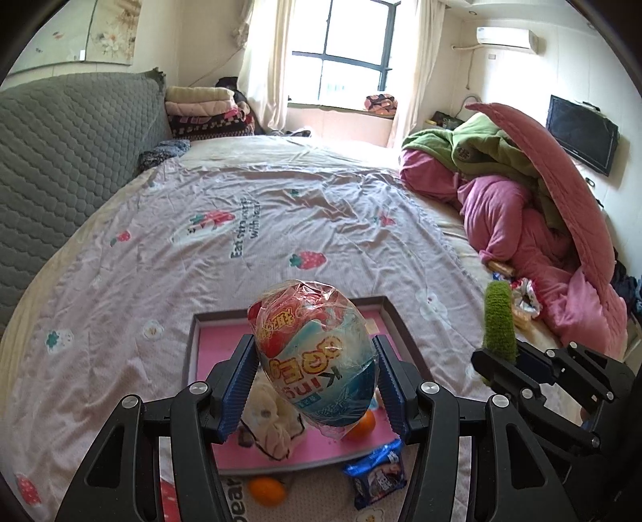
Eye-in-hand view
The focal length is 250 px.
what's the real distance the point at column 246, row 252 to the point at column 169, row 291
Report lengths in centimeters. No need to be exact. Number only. 18
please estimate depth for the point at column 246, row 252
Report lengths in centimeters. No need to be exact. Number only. 49
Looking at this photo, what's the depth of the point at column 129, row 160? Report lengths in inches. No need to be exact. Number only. 33
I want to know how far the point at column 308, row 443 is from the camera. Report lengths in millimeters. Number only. 234
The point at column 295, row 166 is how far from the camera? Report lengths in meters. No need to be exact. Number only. 0.96
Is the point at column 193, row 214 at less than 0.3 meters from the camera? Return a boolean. false
